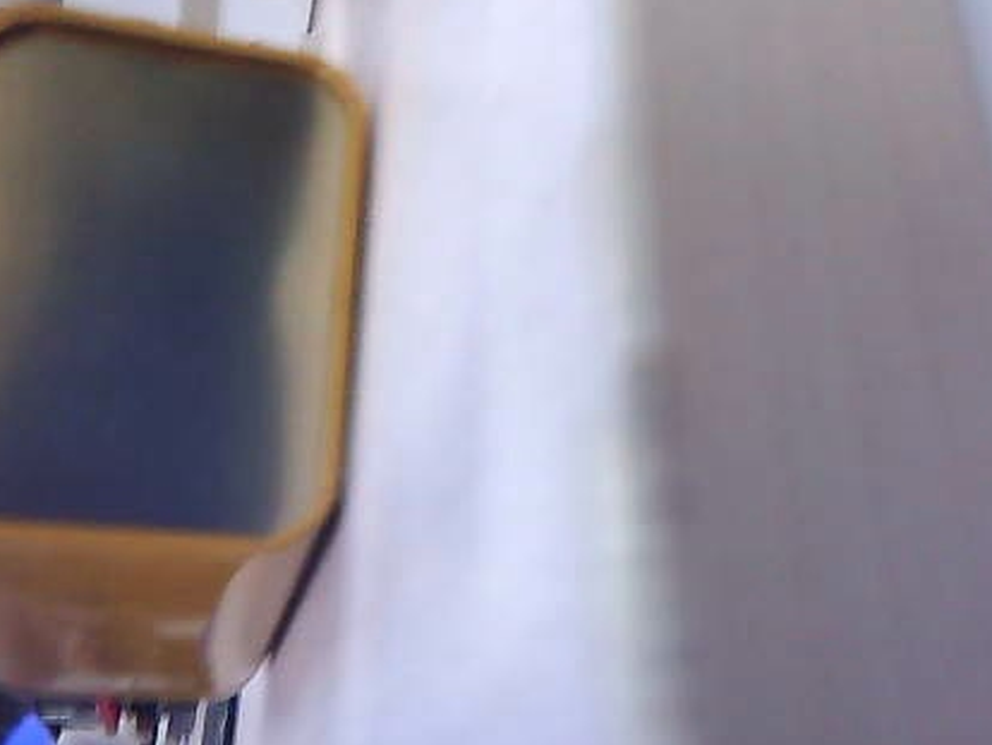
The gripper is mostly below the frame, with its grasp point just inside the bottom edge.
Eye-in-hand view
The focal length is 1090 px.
Tell me which way, left or right, the TCP should go for the glossy amber-yellow rounded box at (104, 367). -> left
Going 100 mm along the direction the fingers point: short of the glossy amber-yellow rounded box at (104, 367) still? Answer yes or no. -> no
